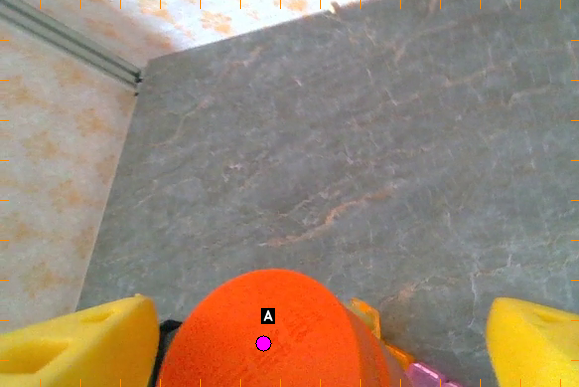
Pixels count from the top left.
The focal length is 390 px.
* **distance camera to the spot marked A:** 0.085 m
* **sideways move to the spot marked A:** left by 0.013 m
